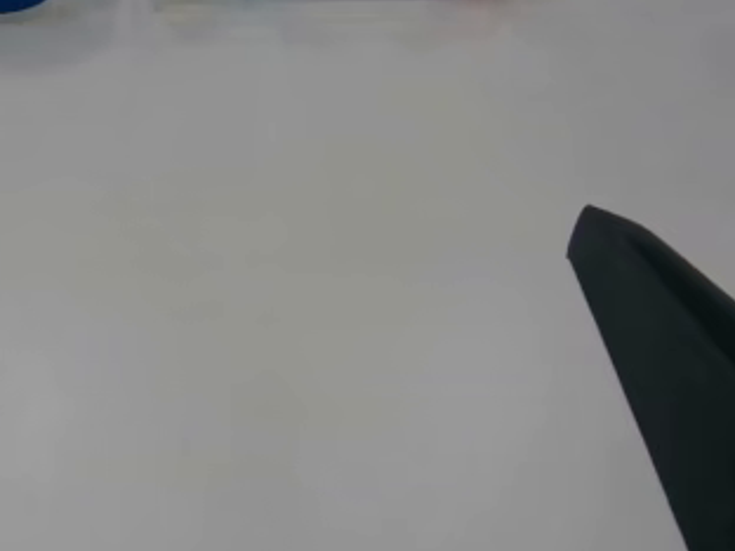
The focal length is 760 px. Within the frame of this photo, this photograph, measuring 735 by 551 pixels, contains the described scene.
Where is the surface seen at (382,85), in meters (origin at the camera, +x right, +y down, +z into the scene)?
(0.007, -0.106, 0.431)

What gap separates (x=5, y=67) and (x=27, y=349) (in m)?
0.218

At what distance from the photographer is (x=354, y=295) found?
313mm

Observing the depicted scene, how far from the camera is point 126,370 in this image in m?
0.271

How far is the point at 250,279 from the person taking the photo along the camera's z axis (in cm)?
31.2

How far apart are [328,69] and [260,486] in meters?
0.268

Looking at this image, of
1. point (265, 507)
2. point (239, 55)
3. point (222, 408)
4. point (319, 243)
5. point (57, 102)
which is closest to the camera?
point (265, 507)

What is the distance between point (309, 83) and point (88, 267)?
18.0 centimetres

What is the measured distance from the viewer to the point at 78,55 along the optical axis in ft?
1.392

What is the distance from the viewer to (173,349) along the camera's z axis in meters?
0.282

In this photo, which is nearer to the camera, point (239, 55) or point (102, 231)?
point (102, 231)

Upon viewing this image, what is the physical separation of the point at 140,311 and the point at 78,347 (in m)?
0.028

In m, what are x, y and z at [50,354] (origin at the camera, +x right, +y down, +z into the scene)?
(-0.119, 0.030, 0.271)

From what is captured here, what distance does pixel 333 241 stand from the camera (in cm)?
33.5

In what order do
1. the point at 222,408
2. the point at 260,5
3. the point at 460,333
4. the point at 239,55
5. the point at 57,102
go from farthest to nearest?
the point at 260,5, the point at 239,55, the point at 57,102, the point at 460,333, the point at 222,408

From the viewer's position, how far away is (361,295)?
1.029ft

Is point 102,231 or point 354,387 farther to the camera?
point 102,231

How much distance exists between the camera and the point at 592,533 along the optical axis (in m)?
0.255

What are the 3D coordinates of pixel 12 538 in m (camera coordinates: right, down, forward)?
(-0.109, 0.082, 0.221)

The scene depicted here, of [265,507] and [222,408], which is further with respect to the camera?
[222,408]

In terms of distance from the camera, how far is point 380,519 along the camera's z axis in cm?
24.6

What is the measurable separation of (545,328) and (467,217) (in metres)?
0.067

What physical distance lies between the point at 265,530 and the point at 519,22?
0.378m
